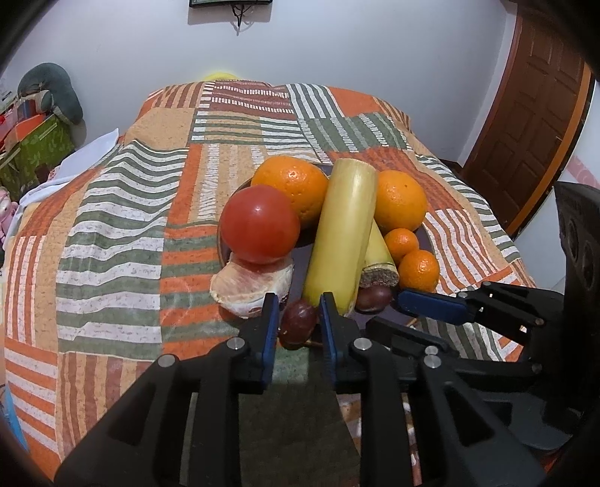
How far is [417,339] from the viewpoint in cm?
10.3

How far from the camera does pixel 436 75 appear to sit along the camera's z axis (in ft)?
3.578

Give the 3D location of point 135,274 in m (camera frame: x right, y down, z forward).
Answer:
(-0.126, 0.025, 0.141)

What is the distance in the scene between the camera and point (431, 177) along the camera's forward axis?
33.9 cm

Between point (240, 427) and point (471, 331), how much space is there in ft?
0.693

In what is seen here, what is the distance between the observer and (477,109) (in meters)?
1.329

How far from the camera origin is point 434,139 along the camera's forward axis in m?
1.560

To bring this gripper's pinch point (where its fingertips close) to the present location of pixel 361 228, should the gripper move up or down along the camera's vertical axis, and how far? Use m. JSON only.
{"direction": "up", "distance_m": 0.043}

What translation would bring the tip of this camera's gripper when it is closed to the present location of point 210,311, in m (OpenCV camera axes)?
(-0.062, 0.013, 0.014)

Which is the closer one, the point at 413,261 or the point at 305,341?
the point at 305,341

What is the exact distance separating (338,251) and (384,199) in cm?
8.1

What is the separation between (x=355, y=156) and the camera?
370mm

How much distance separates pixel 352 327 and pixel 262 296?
0.184 ft

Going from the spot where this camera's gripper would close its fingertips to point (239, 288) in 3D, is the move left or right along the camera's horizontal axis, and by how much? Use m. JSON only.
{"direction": "left", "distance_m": 0.035}

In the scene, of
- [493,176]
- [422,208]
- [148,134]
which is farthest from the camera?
[493,176]

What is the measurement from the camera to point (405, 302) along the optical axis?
151 mm

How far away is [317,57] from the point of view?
959 millimetres

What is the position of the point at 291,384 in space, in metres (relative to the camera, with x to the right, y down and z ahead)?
(-0.006, 0.088, 0.122)

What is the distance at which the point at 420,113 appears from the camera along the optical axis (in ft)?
4.418

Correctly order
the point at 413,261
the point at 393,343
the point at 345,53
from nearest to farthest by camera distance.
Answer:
the point at 393,343
the point at 413,261
the point at 345,53

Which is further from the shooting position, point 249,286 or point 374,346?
point 249,286

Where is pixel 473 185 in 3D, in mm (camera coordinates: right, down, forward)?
(1569, -511, 1615)

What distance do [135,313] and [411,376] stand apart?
0.552ft

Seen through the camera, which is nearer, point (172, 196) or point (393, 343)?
point (393, 343)

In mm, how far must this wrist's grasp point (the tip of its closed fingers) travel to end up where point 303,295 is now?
15

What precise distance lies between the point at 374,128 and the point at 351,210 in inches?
13.86

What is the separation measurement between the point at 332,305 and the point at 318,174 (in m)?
0.101
